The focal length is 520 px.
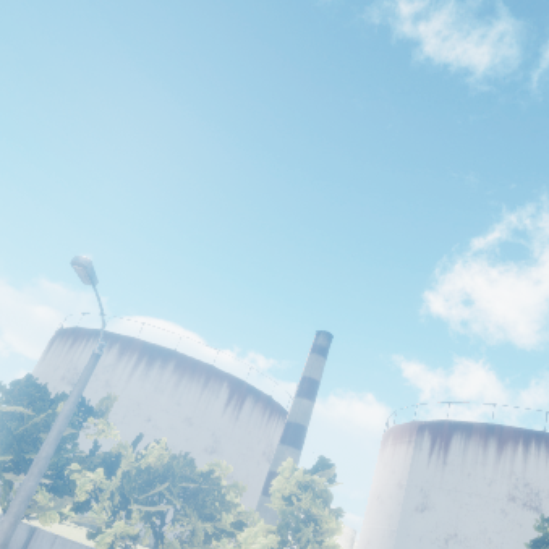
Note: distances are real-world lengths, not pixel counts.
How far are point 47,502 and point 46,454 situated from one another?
8.47 m

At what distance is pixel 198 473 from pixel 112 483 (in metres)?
3.28

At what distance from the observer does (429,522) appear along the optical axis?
2864 inches

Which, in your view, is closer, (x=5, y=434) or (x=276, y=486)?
(x=276, y=486)

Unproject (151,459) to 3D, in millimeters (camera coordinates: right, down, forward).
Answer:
(-4956, 7756, 21352)

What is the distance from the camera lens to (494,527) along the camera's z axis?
67102 mm

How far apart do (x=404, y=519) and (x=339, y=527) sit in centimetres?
6867

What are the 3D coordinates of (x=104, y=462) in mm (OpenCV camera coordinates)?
(-6959, 7985, 21736)

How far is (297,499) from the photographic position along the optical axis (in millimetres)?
18814

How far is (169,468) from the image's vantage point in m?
20.5

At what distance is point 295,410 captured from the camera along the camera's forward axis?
78573mm

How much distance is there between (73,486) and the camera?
805 inches

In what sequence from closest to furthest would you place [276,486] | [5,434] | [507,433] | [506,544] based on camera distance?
1. [276,486]
2. [5,434]
3. [506,544]
4. [507,433]

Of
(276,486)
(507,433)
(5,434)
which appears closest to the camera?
(276,486)

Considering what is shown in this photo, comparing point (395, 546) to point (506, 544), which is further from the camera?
point (395, 546)

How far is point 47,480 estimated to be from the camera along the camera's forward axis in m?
19.7

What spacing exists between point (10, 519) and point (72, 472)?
7625 millimetres

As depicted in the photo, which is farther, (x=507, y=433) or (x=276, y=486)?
(x=507, y=433)

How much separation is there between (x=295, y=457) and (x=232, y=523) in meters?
57.1

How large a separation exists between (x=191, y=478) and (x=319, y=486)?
5.14m

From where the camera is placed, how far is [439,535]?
7082cm

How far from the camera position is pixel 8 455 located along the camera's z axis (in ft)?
64.6

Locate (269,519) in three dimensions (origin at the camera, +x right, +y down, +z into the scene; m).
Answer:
(-0.41, 34.55, 70.75)
